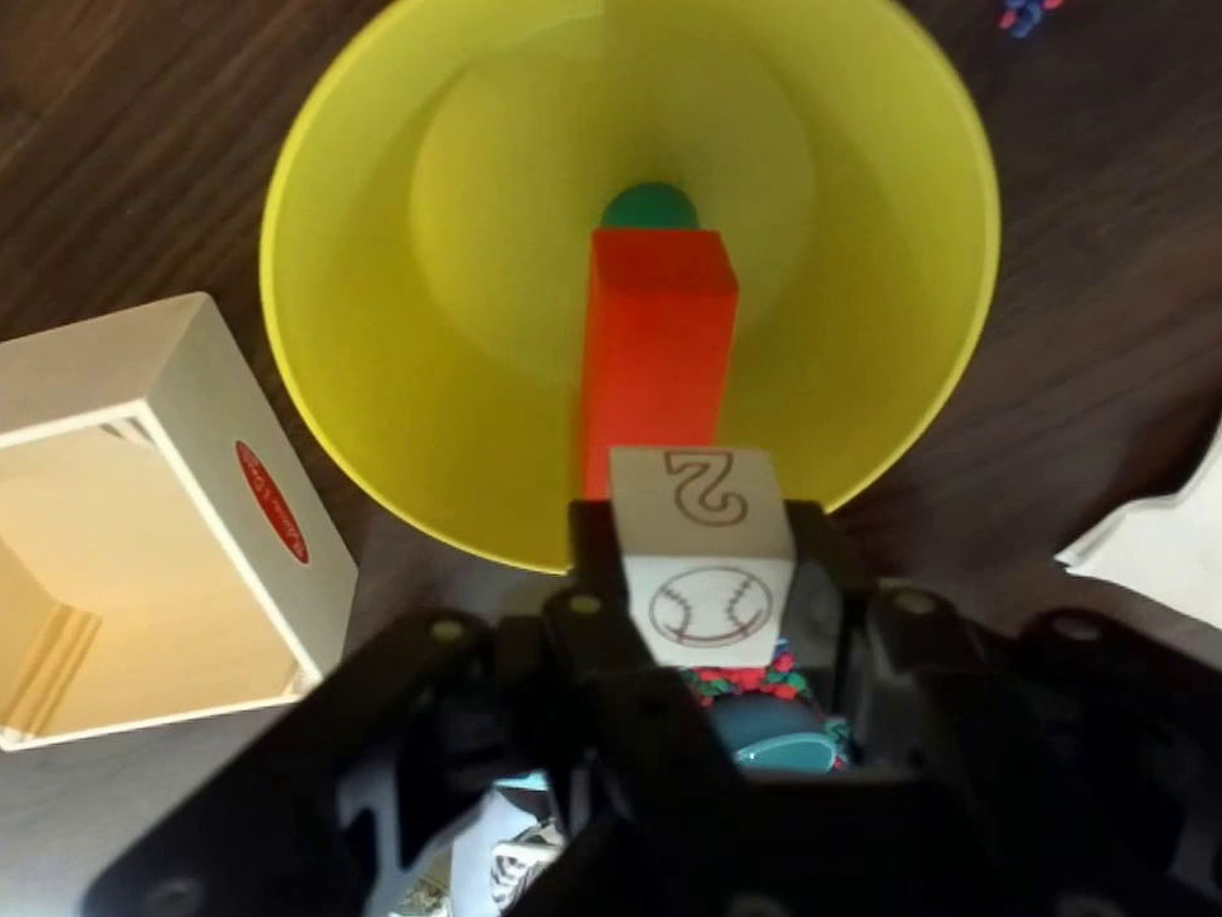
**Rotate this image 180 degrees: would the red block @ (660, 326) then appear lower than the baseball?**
yes

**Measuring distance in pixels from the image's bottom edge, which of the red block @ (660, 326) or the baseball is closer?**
the baseball

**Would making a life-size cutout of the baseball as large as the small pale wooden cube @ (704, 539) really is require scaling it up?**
yes

